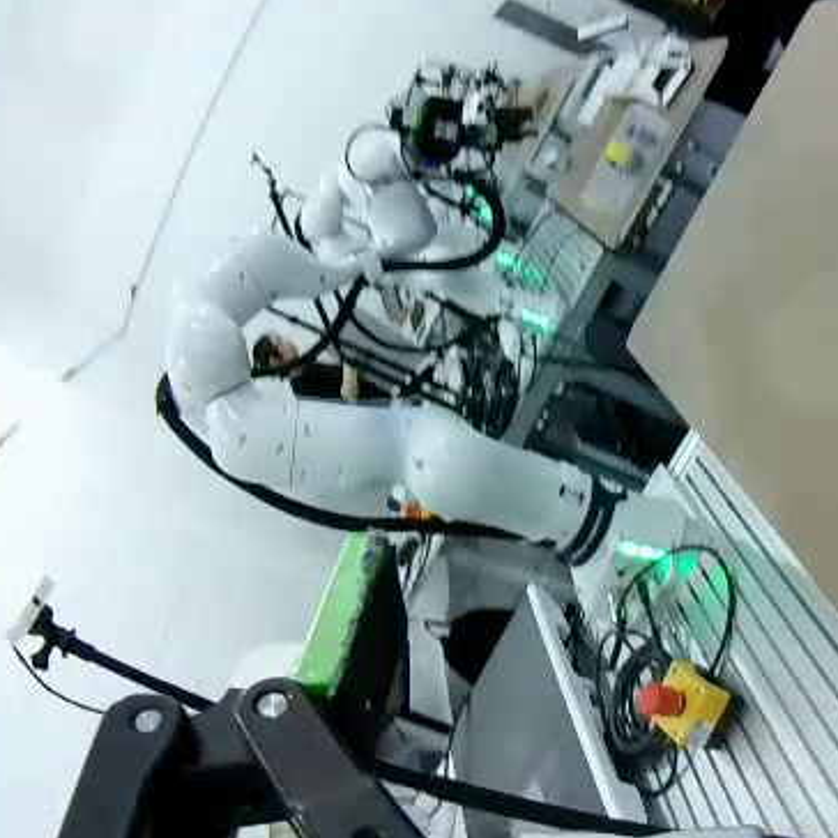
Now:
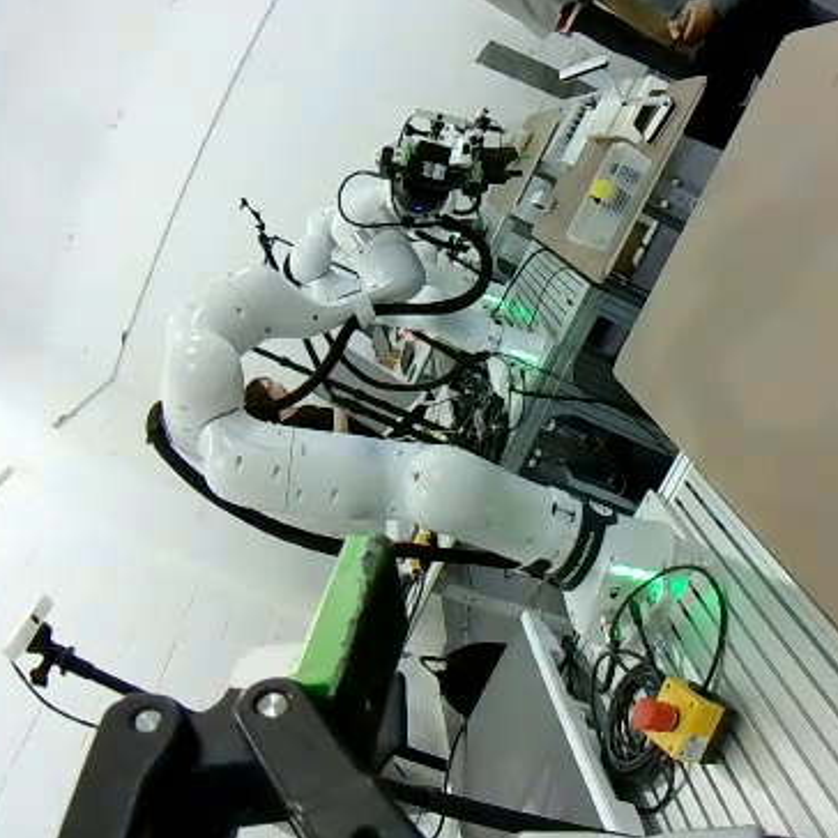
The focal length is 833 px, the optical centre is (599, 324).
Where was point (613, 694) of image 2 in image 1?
[618, 673]
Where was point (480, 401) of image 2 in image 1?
[489, 363]
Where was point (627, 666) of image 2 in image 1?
[633, 646]
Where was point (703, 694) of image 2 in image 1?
[709, 678]
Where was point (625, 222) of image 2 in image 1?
[641, 185]
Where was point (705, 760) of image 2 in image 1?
[709, 746]
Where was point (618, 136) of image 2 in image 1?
[635, 98]
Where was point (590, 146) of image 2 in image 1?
[607, 106]
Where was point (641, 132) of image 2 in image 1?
[659, 94]
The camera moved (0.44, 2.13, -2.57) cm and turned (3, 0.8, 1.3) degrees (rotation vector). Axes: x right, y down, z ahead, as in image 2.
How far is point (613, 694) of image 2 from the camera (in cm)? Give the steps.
In image 1: (618, 673)
Lens distortion: too large to triangulate
Depth: about 106.6 cm
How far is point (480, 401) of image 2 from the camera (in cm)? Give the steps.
In image 1: (489, 363)
Lens distortion: small
Corrected for the turn = (489, 363) rotated by (-3, -0.8, -1.3) degrees = (478, 410)
Disparity in y = 410 - 401 = 9 px, too small to triangulate
Depth: about 226.4 cm
